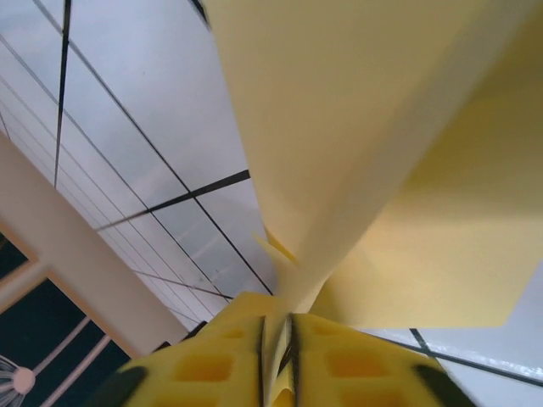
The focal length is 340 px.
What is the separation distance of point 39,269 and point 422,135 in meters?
0.70

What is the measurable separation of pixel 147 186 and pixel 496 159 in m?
0.21

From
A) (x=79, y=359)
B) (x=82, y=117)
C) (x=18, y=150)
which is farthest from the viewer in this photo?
(x=79, y=359)

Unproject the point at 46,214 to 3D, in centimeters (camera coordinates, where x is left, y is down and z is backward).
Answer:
(40.7, 1.3, -60.1)

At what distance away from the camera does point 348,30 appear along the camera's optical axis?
0.07 meters

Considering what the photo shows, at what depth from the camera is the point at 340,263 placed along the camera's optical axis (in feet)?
0.44

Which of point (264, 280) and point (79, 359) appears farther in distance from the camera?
point (79, 359)

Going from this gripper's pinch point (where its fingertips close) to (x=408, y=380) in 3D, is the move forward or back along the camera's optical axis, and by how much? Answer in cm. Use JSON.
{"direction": "back", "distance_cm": 3.5}

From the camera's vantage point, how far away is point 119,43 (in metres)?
0.14

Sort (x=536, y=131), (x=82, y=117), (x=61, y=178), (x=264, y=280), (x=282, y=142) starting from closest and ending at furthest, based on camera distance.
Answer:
1. (x=536, y=131)
2. (x=282, y=142)
3. (x=264, y=280)
4. (x=82, y=117)
5. (x=61, y=178)

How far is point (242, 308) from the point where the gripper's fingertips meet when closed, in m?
0.05

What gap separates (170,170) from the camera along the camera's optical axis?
191mm

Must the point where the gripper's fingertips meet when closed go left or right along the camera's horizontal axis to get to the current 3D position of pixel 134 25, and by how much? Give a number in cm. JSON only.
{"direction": "left", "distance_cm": 5.2}

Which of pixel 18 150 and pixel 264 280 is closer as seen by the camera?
pixel 264 280

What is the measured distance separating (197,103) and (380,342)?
0.340 ft

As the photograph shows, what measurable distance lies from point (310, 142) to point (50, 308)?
676 millimetres

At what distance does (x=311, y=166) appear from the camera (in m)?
0.11

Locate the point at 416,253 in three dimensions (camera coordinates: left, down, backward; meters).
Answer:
(-0.045, 0.014, -0.104)

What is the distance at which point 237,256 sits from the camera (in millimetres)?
211

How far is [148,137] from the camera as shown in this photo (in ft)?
0.59

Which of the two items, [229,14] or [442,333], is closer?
[229,14]

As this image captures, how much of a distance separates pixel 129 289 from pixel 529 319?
0.68 meters

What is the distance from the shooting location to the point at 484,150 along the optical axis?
0.07 m

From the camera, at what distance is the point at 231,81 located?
0.11 m

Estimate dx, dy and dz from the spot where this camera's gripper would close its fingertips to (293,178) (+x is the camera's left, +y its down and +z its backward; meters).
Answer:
(-0.006, -0.045, -0.028)

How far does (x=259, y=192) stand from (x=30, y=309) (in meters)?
0.64

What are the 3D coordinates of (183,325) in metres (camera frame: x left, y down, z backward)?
(0.184, 0.248, -0.702)
